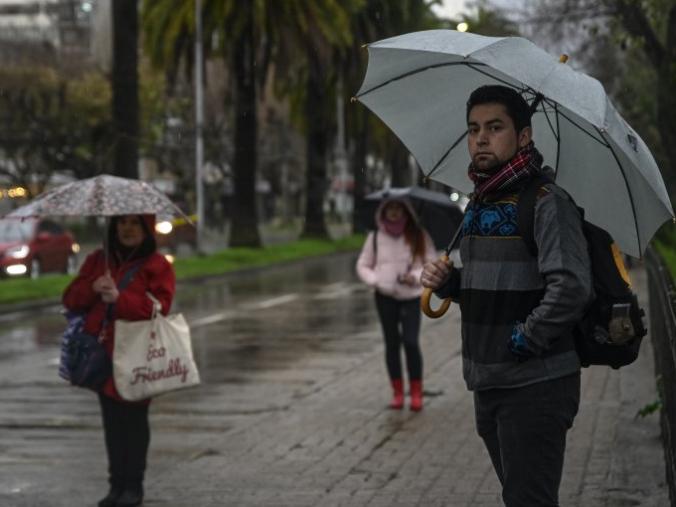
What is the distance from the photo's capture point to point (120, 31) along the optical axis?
1063 inches

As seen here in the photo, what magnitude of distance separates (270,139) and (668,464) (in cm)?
6819

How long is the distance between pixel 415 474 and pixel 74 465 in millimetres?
2305

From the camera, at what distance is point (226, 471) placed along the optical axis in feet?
29.2

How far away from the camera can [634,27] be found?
71.9 feet

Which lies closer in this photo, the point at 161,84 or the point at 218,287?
the point at 218,287

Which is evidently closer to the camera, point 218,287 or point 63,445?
point 63,445

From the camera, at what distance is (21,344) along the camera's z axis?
1828cm

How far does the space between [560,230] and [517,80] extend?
2.05ft

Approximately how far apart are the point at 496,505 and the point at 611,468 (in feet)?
3.93

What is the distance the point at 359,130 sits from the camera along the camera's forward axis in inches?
2050

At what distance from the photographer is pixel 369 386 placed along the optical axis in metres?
13.0

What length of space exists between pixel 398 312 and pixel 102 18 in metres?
68.9

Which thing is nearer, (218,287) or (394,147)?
(218,287)

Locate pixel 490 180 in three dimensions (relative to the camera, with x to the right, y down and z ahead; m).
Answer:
(0.50, -0.24, 4.68)

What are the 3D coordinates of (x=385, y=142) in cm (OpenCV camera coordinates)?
(189, -445, 5767)

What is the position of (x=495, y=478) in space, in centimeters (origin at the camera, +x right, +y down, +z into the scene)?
(93, 133, 847)

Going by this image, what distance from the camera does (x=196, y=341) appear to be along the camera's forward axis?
1799 cm

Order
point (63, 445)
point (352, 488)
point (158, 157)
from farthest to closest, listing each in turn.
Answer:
point (158, 157) > point (63, 445) > point (352, 488)

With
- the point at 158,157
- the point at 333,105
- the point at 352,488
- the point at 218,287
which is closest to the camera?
the point at 352,488

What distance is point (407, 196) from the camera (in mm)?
11526

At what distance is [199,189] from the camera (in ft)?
132

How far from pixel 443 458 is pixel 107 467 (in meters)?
2.11
